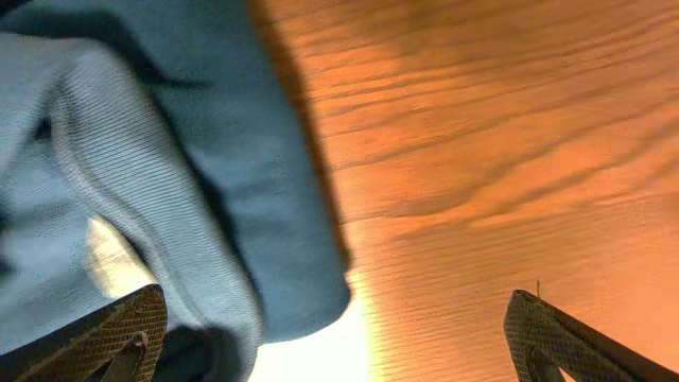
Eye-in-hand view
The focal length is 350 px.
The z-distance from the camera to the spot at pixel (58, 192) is 13.4 cm.
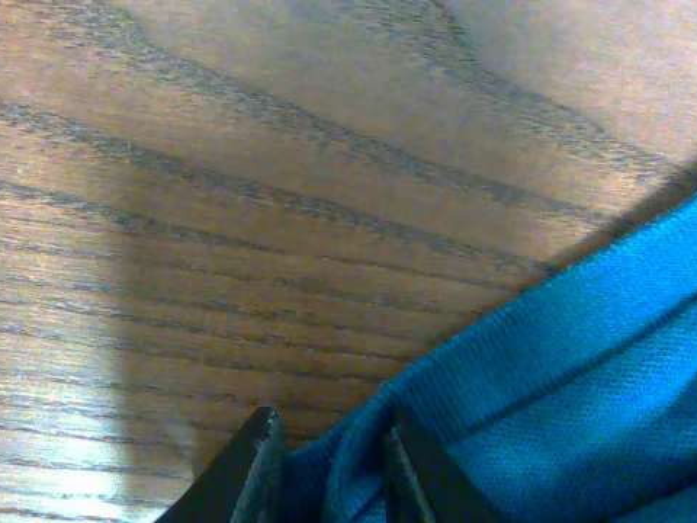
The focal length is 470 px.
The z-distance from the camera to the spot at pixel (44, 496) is 9.2 cm.
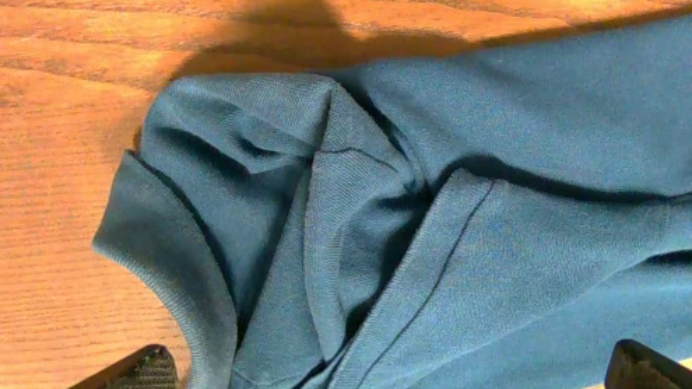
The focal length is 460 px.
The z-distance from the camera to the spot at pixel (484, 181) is 22.3 cm.
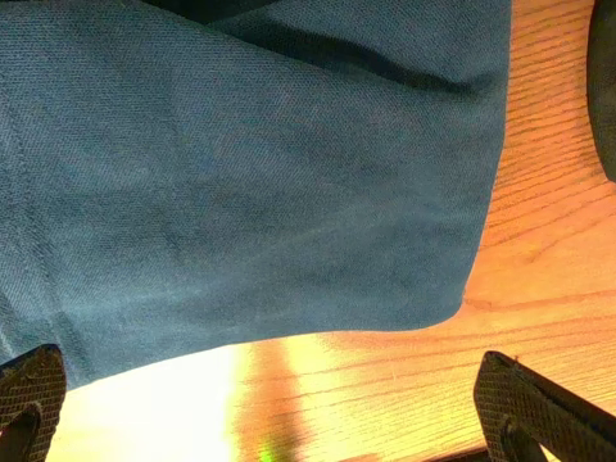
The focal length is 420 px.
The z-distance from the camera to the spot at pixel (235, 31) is 16.5 cm.
